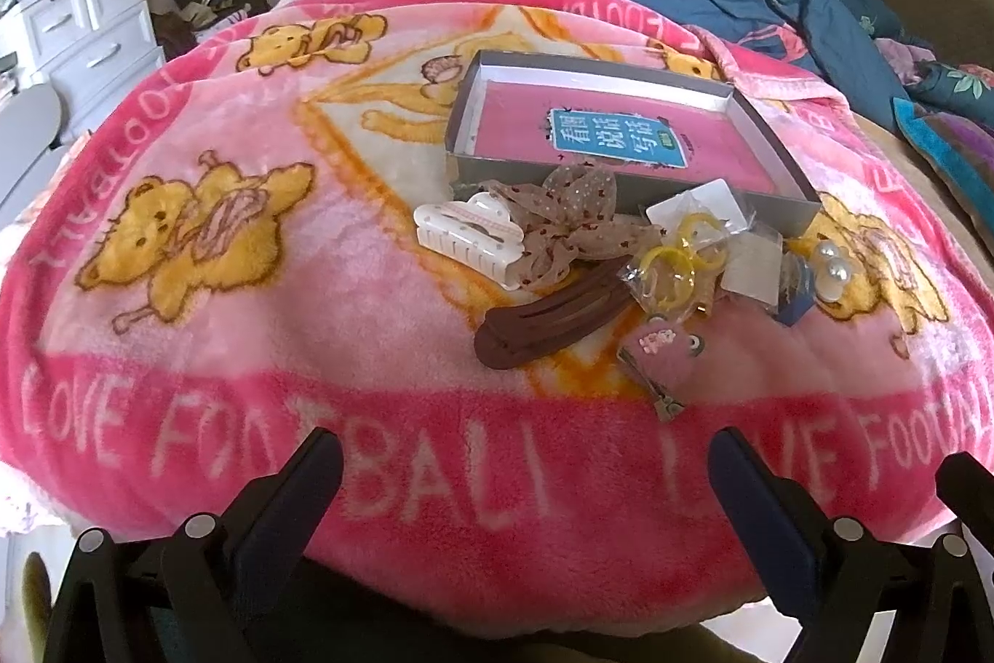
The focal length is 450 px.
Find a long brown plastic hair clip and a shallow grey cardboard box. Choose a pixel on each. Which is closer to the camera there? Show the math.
Long brown plastic hair clip: at (546, 321), depth ≈ 23.9 cm
Shallow grey cardboard box: at (778, 204), depth ≈ 30.6 cm
Comparison: 23.9 < 30.6
Closer to the camera: long brown plastic hair clip
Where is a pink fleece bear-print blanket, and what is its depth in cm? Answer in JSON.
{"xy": [233, 357], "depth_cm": 20.9}
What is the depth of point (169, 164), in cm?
32.1
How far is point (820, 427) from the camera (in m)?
0.218
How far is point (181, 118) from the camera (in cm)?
36.4
